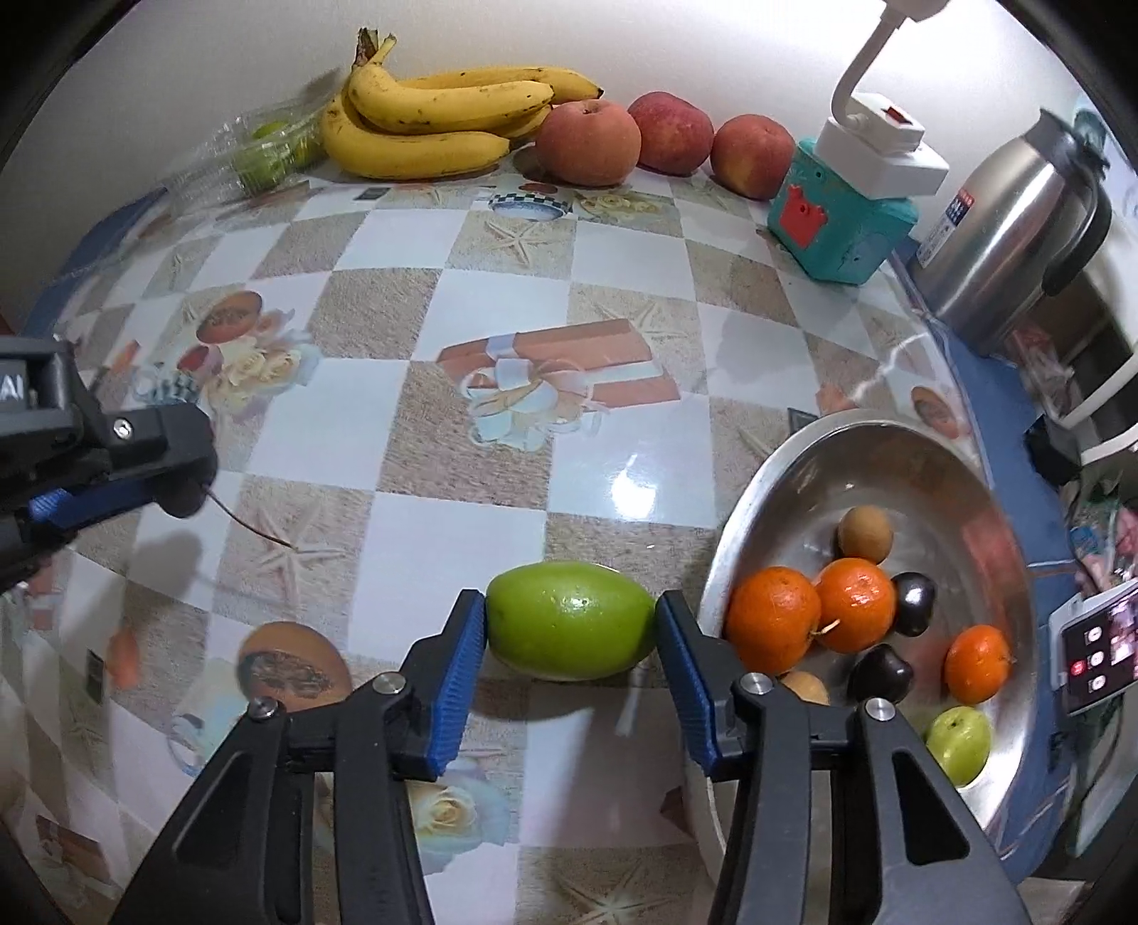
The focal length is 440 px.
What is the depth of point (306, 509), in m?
0.150
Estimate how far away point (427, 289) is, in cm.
19.4
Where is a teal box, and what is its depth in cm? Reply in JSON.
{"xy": [840, 221], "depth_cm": 19.5}
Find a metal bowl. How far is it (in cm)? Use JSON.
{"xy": [754, 484], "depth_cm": 13.6}
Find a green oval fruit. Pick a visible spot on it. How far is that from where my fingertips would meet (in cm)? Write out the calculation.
Where the fingertips would meet: pixel (570, 609), depth ~ 12.9 cm
Green oval fruit: pixel (570, 620), depth ~ 10.7 cm
Ahead = object depth - fingertip depth = 10.7 - 12.9 = -2.2 cm
Right of the fingertips ~ 0.0 cm
Down from the fingertips ~ -0.3 cm
Distance = sqrt(ahead**2 + right**2 + down**2) = sqrt((-2.2)**2 + 0.0**2 + (-0.3)**2) = 2.2 cm
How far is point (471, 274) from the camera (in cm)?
20.1
